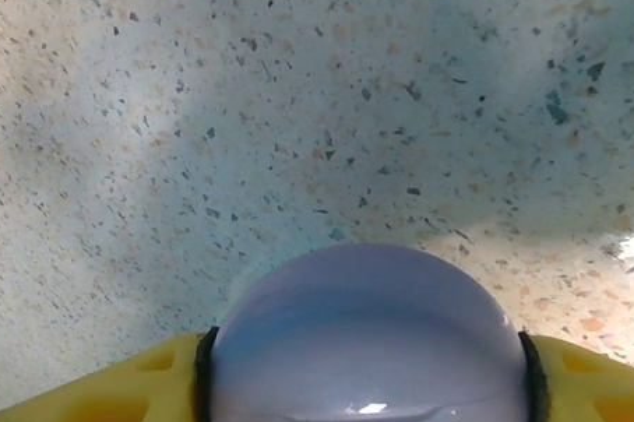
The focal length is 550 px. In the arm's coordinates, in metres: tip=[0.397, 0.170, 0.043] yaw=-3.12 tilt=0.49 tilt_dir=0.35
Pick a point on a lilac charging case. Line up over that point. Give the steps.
Lilac charging case: at (369, 364)
Going straight down, the gripper lands at: (441, 245)
Offset right in the image ≈ 0.005 m (as if seen from straight overhead; perspective puts the point's pixel left of the landing spot)
Offset up in the image ≈ 0.022 m (as if seen from straight overhead; perspective puts the point's pixel below the landing spot)
Image right, in the arm's axes = (cos(yaw), sin(yaw)) = (cos(-3.12), sin(-3.12)) = (-1.000, -0.022)
Image up, in the arm's axes = (-sin(yaw), cos(yaw)) = (0.022, -1.000)
Move = offset right × image right + offset up × image up = 0.005 × (-1.000, -0.022) + 0.022 × (0.022, -1.000) = (-0.005, -0.022) m
Target = tip + move = (0.397, 0.170) + (-0.005, -0.022) = (0.392, 0.148) m
Length of the move = √((-0.005)² + (-0.022)²) = 0.023 m
Lined up to begin with (within 0.02 m)? 0.023 ≥ 0.02, so no
